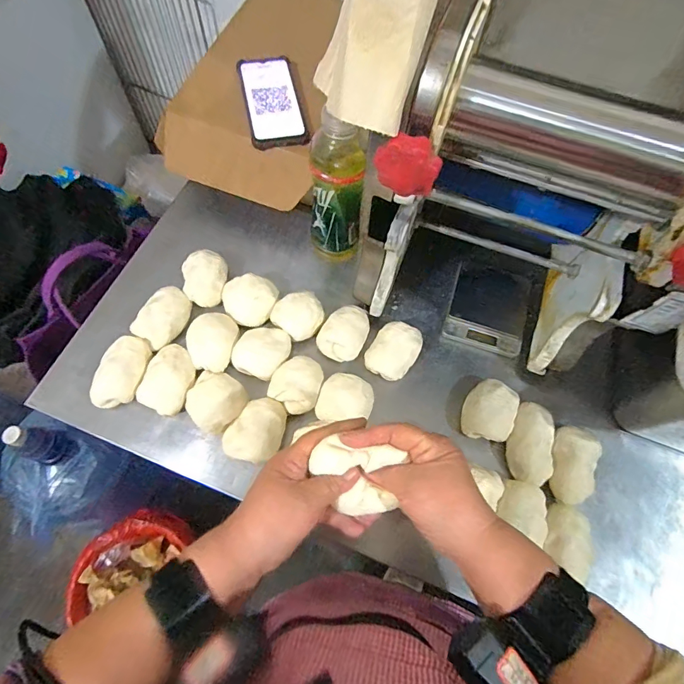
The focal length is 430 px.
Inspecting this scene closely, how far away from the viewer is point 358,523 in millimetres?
366

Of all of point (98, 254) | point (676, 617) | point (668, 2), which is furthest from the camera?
point (98, 254)

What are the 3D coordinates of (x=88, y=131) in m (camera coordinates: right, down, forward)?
(-0.642, -0.534, 1.095)

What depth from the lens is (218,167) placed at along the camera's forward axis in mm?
633

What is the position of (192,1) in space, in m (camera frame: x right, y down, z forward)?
(-0.310, -0.704, 0.892)

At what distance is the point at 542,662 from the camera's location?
0.270 m

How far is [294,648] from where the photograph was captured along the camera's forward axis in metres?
0.324

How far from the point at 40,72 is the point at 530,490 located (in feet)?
4.036

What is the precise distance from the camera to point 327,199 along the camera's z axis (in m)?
0.531

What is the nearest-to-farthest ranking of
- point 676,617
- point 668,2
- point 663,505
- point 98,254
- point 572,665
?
point 572,665, point 668,2, point 676,617, point 663,505, point 98,254

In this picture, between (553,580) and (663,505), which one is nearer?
(553,580)

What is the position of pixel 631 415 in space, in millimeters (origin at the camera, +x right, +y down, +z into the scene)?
(349, 89, 520)

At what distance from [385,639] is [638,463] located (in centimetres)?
39.3

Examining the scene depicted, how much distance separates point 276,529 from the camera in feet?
1.053

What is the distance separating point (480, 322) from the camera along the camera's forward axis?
0.606 metres

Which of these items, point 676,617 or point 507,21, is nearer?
point 507,21

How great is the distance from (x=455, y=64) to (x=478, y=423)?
1.245 ft

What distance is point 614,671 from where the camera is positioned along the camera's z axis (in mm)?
254

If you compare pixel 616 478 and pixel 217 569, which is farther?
pixel 616 478

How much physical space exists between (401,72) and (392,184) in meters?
0.067

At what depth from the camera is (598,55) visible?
346 millimetres

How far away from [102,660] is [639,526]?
56.0 cm

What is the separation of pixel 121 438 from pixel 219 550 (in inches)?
10.93
